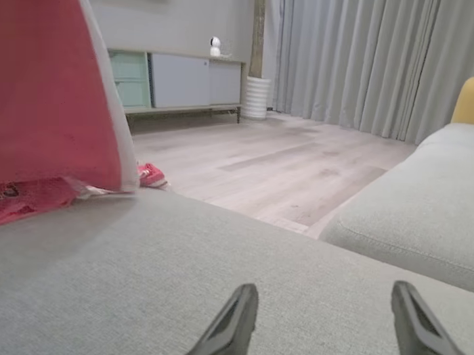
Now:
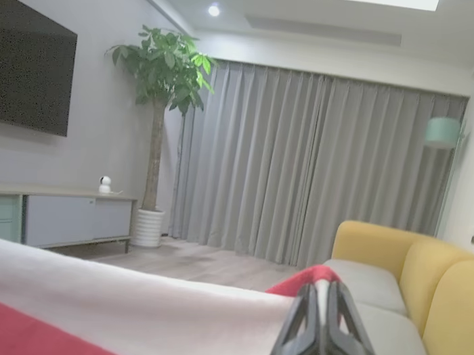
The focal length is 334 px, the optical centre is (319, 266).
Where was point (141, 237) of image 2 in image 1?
[249, 108]
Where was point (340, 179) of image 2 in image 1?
[467, 29]
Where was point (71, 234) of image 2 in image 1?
[190, 99]
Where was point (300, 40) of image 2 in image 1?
out of view
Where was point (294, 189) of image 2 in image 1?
[409, 47]
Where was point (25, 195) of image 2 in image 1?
[149, 53]
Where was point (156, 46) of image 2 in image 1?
out of view
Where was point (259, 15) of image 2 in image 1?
out of view
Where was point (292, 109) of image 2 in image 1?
out of view
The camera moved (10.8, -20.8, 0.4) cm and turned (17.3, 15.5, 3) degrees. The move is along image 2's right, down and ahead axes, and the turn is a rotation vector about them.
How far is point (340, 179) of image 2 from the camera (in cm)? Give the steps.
Same point in image 1: (467, 29)
Lens distortion: too large to triangulate
Depth by eye ≈ 361.1 cm
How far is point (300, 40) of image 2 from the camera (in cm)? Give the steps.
Same point in image 1: out of view, so can't triangulate
Depth by eye ≈ 342.0 cm
